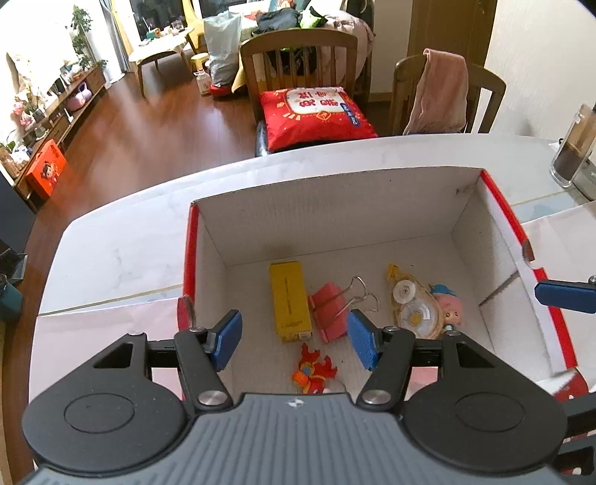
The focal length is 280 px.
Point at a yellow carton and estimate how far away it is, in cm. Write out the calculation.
Location: (290, 303)
Opposite edges: (286, 262), (295, 339)
Size in pixels = sqrt((295 - 286)^2 + (339 - 262)^2) = 78 px
Real size ≈ 7.3 cm
Depth = focal length * real size / size in pixels = 280 * 7.3 / 78 = 26.2 cm
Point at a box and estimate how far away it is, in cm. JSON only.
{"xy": [446, 224], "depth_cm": 29.0}
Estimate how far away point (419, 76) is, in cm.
67.1
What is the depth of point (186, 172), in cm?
159.0
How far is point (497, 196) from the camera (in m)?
0.206
